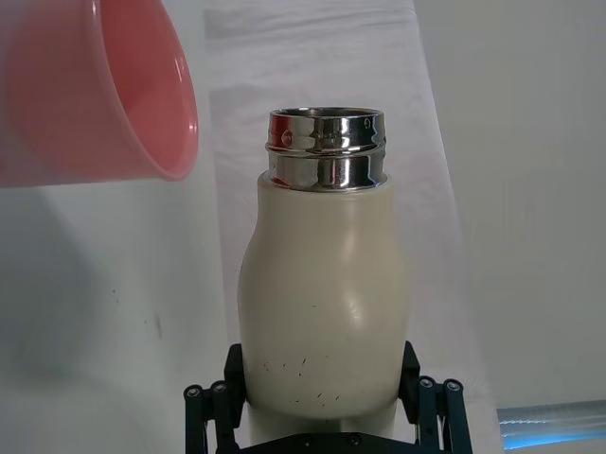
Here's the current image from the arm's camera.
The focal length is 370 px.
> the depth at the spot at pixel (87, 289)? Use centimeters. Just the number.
19.8
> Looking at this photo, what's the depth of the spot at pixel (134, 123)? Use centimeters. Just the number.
15.1
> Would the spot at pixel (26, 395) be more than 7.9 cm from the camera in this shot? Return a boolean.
true
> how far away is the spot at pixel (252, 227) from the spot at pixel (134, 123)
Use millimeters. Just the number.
367
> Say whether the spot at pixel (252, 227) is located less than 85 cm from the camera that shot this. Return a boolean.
true
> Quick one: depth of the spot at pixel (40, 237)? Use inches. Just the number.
6.7
